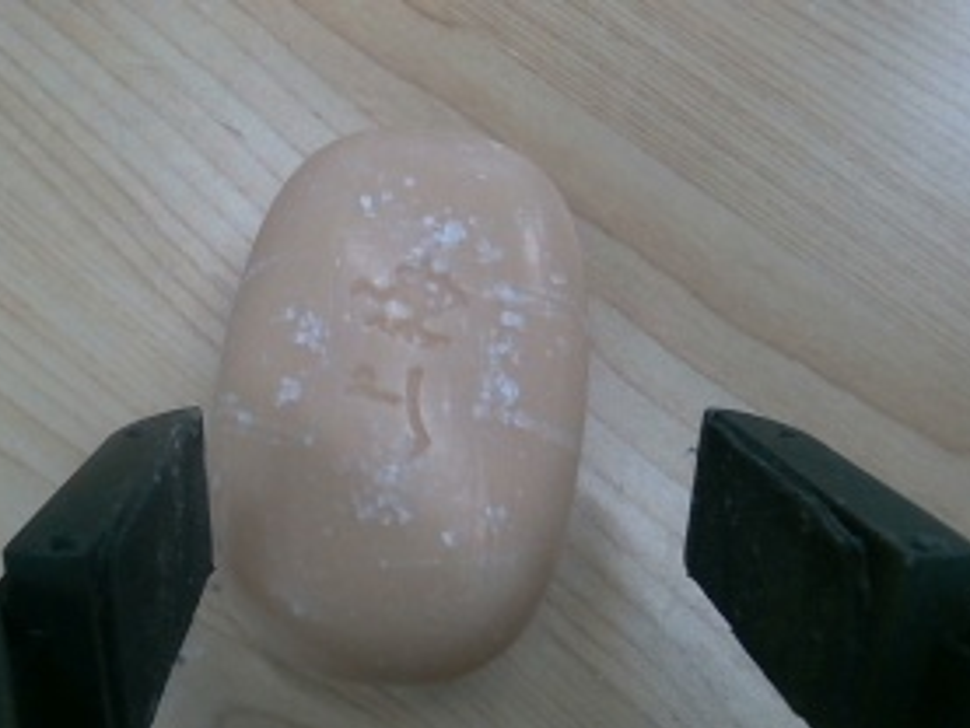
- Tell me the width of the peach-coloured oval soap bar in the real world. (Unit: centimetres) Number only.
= 5.5
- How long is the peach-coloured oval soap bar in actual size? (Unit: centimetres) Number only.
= 8.6
